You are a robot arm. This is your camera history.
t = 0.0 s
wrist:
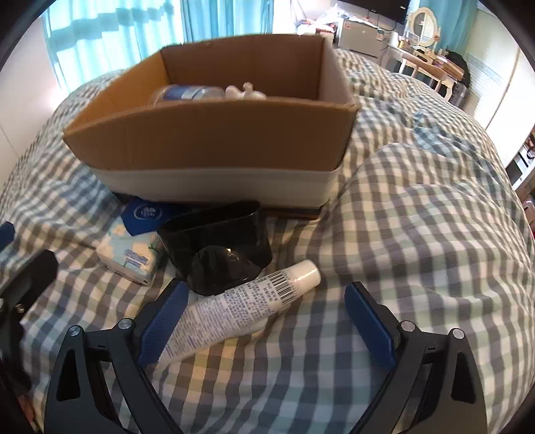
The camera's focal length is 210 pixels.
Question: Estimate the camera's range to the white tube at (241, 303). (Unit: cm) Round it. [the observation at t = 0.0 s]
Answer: 11 cm

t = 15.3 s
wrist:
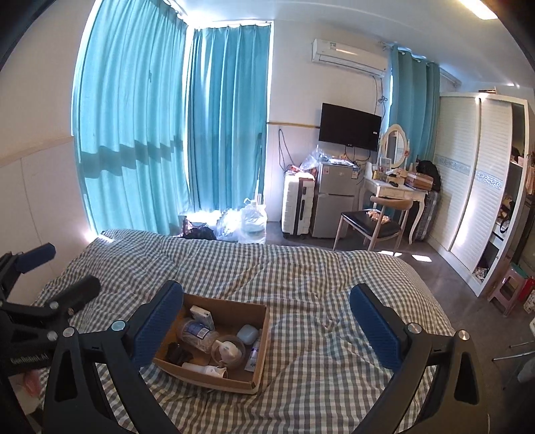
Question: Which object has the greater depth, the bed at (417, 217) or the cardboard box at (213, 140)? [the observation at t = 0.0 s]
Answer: The bed

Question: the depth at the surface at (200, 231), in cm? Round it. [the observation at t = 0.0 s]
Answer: 12 cm

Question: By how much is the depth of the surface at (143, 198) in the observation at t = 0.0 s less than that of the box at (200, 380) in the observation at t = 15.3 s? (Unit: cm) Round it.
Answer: 13 cm

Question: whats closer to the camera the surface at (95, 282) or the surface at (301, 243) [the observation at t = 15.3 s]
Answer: The surface at (95, 282)

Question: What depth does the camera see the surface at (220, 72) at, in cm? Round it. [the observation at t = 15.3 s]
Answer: 184 cm

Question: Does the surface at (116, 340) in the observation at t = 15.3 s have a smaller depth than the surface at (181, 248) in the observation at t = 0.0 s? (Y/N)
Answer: Y

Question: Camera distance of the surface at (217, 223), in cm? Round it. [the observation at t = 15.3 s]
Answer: 207 cm

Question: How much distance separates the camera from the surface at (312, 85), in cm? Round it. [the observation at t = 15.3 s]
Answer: 185 cm

